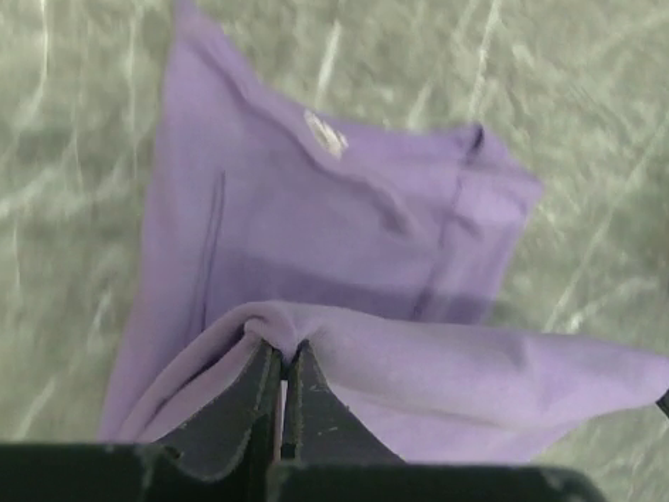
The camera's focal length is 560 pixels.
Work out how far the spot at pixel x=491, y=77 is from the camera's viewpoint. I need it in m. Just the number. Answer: 0.331
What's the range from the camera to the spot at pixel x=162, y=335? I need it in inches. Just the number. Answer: 9.9
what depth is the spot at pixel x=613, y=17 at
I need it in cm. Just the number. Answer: 37.2
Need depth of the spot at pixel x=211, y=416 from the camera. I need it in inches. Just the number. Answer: 3.5
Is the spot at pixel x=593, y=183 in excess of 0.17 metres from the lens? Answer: Yes.
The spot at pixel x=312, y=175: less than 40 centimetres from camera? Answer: Yes.
